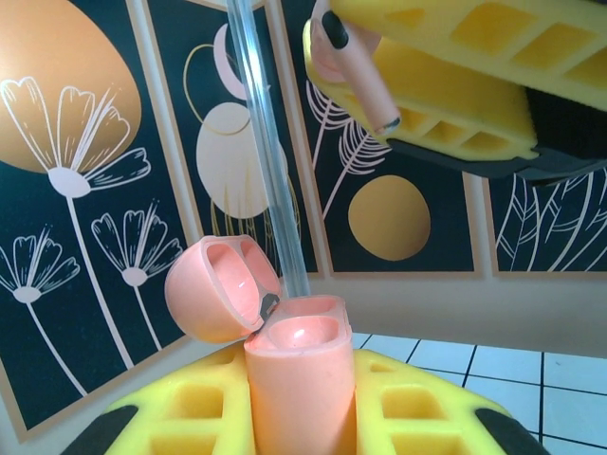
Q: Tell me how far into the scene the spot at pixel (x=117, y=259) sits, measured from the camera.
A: 22.9 inches
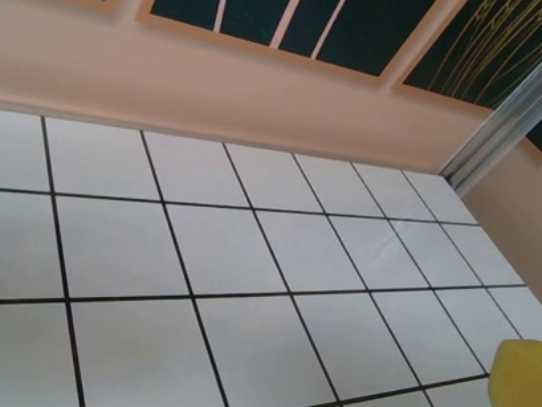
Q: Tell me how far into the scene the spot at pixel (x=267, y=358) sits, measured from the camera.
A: 16.4 inches
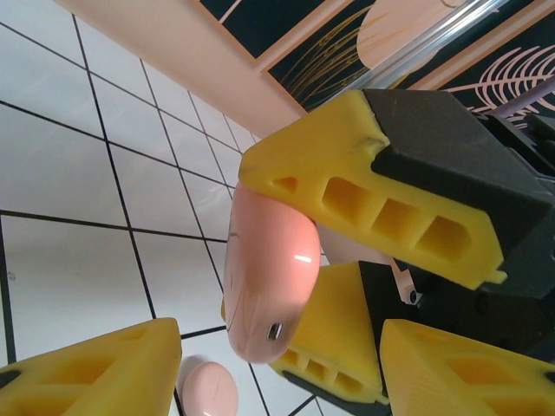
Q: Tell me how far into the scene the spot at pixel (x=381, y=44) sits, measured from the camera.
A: 28.8 inches
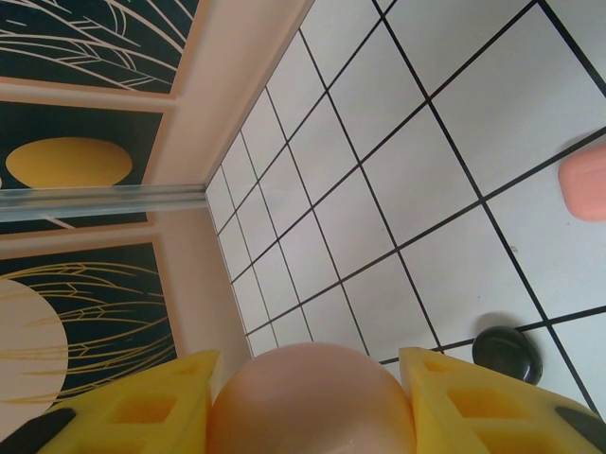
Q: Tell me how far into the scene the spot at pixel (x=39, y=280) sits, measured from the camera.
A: 24.3 inches
